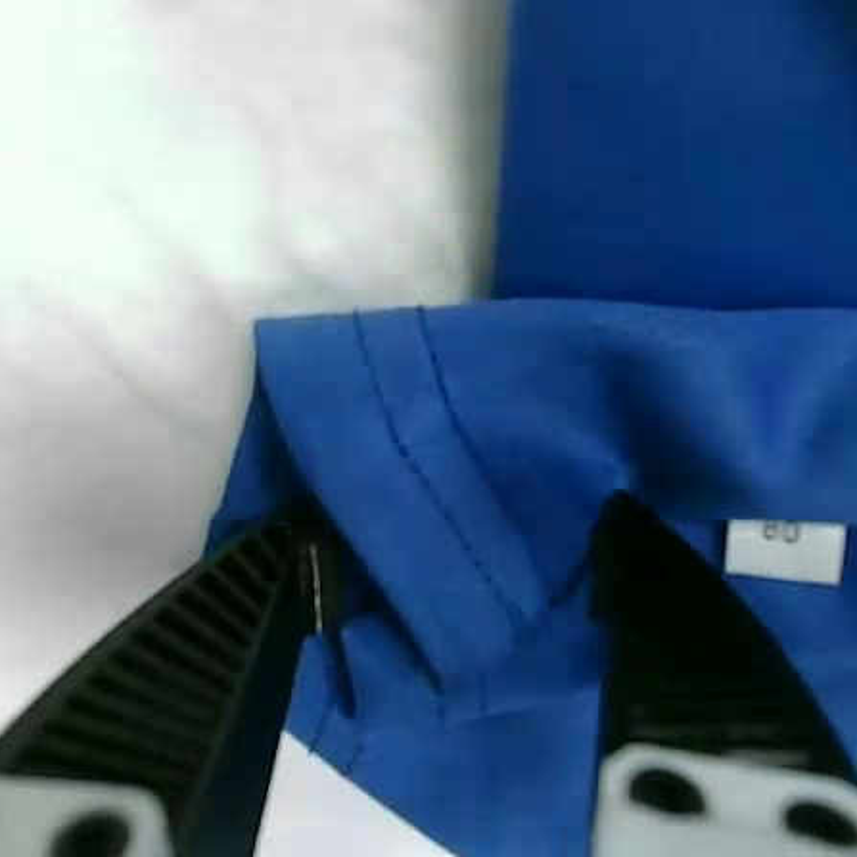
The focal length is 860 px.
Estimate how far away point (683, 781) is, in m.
0.08
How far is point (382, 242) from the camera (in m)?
0.11
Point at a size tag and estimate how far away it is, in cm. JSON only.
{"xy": [783, 541], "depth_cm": 12.5}
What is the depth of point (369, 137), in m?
0.11
